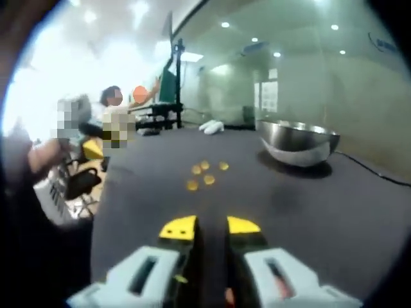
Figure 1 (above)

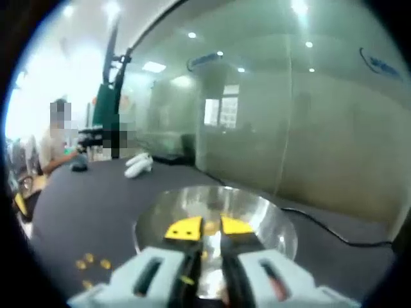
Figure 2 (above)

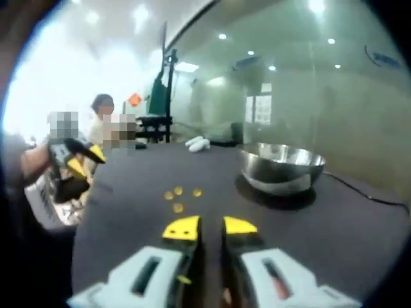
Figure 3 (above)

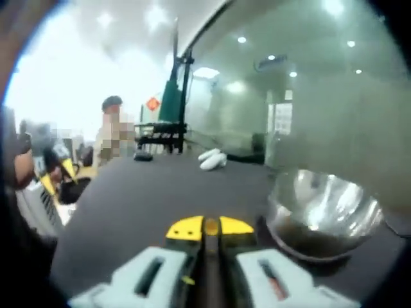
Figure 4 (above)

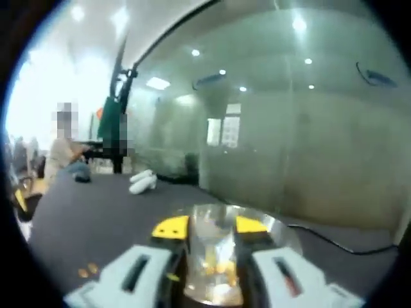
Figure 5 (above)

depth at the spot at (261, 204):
453 millimetres
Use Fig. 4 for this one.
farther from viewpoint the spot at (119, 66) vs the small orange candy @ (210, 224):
the spot at (119, 66)
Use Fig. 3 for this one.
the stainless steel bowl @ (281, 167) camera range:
181 millimetres
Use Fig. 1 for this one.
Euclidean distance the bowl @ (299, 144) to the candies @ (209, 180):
165 millimetres
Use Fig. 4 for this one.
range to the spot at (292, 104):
482 millimetres
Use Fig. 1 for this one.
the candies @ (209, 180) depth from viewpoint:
220 millimetres
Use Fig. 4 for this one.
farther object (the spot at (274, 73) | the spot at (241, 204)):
the spot at (274, 73)
